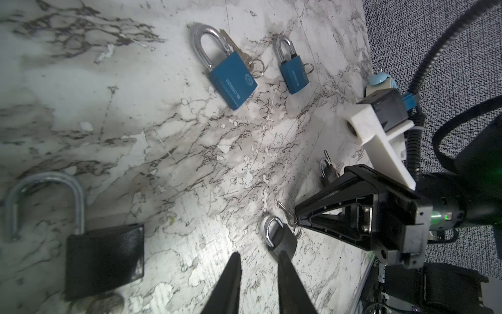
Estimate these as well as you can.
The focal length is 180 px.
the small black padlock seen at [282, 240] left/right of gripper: right
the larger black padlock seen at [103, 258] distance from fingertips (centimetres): 8.0
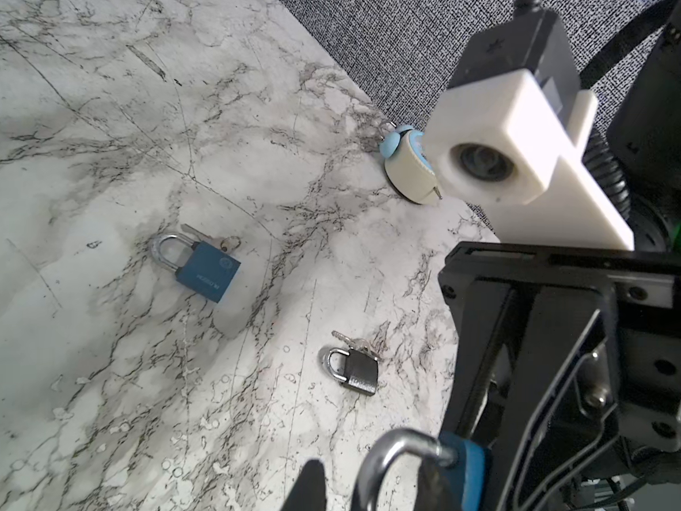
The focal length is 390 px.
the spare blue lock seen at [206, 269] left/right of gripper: left
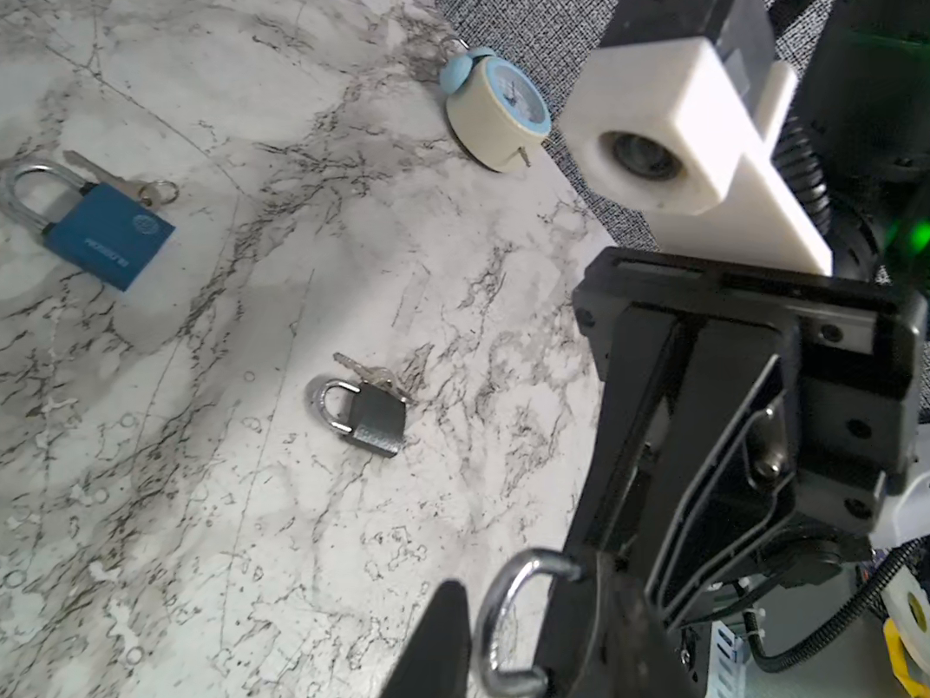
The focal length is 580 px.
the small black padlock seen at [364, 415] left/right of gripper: left
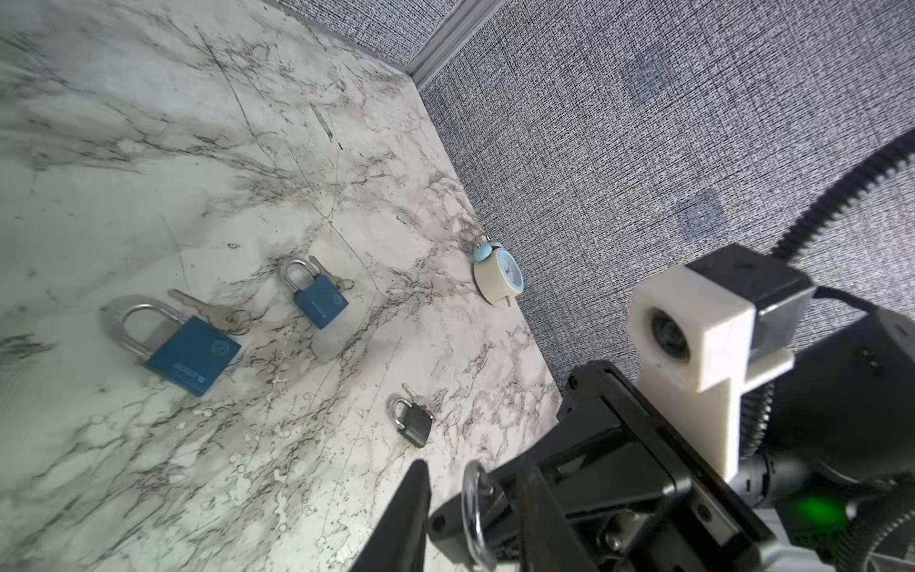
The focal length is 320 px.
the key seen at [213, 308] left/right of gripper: left
